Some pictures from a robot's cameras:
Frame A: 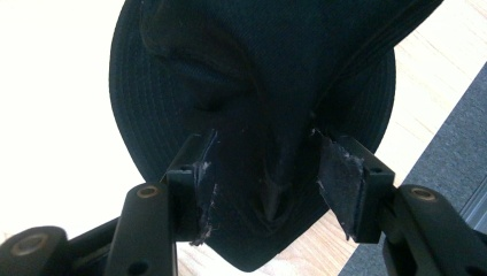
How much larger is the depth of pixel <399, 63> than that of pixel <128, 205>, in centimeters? 16.7 centimeters.
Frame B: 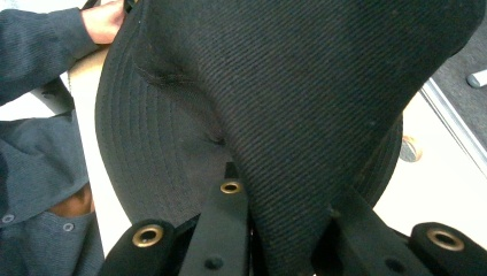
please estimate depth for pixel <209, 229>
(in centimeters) 6.4 centimeters.
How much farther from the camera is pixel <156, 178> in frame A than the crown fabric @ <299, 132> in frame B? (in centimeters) 14.2 centimeters.
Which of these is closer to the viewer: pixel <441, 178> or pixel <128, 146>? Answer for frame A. Pixel <128, 146>.
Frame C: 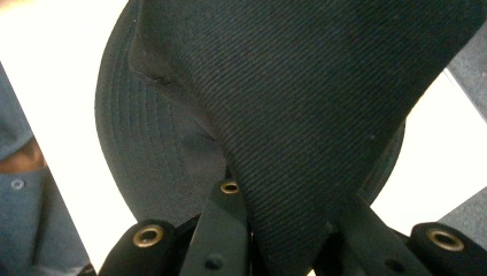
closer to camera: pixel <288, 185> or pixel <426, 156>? Pixel <288, 185>.
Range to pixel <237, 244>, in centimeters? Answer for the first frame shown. 20.3 centimeters.
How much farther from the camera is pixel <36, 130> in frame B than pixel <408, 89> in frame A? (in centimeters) 22.6 centimeters.
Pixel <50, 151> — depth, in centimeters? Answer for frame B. 43.6 centimeters.
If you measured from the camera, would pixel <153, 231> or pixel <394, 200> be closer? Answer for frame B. Pixel <153, 231>.
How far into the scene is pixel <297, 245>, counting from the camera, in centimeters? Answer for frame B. 6.6 centimeters.
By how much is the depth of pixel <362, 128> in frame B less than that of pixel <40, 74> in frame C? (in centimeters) 30.2 centimeters.
